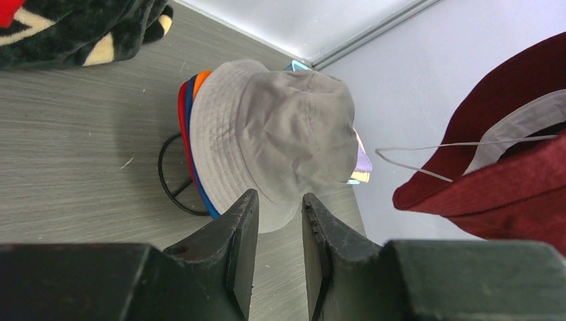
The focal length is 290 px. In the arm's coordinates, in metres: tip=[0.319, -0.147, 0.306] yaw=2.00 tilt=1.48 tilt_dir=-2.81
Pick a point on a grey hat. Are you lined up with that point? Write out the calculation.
Grey hat: at (273, 143)
Spot straight below the gripper: (85, 272)
Gap right in the picture ≈ 0.071 m
Gap up in the picture ≈ 0.107 m
Picture right, in the arm's axes = (cos(yaw), sin(yaw)) = (cos(2.00), sin(2.00)) = (-0.416, 0.909)
Picture up, in the arm's axes = (-sin(yaw), cos(yaw)) = (-0.909, -0.416)
Move = gap right × picture right + gap up × picture up = 0.071 × (-0.416, 0.909) + 0.107 × (-0.909, -0.416) = (-0.127, 0.020) m
Goal = tip + move = (0.319, -0.147) + (-0.127, 0.020) = (0.192, -0.127) m
Distance to move = √((-0.127)² + 0.020²) = 0.129 m
Lined up (within 0.02 m)? 0.129 ≥ 0.02, so no
